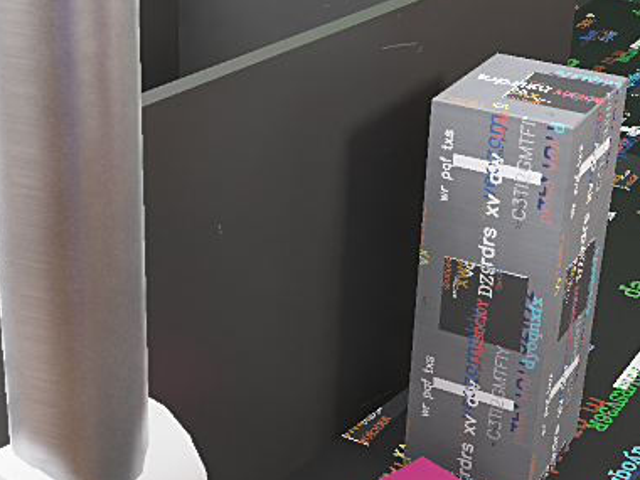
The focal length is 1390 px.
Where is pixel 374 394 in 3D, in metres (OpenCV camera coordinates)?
(0.029, 0.082, 0.733)

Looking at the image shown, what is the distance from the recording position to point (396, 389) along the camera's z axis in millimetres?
751

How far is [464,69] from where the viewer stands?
2.323ft

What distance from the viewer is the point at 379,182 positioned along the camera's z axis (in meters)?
0.673

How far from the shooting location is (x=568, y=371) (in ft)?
2.222

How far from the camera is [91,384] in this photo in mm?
437

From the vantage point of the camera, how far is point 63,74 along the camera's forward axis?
391 millimetres

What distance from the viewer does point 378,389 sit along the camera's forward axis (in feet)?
2.408

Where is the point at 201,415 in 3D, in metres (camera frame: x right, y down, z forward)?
(-0.052, 0.077, 0.606)

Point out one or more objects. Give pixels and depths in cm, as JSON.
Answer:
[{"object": "box", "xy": [509, 268], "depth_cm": 62.1}]

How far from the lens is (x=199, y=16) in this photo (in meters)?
0.952

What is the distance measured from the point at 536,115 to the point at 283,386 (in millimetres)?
174
